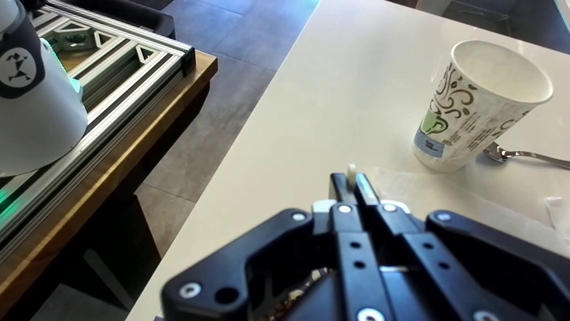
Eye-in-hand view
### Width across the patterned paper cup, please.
about 0.078 m

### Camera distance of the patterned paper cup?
about 0.274 m

